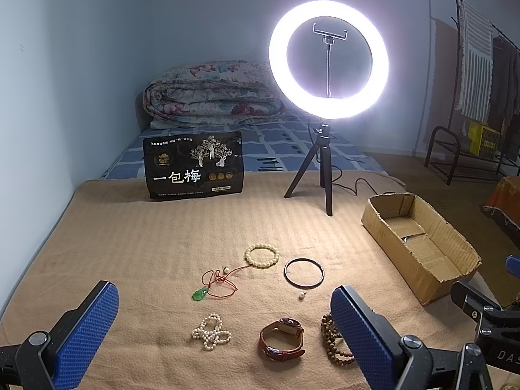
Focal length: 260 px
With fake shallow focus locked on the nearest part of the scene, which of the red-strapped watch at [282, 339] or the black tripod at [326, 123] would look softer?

the black tripod

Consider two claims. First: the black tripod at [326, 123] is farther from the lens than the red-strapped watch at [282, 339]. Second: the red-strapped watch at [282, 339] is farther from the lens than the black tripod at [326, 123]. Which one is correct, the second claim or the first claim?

the first claim

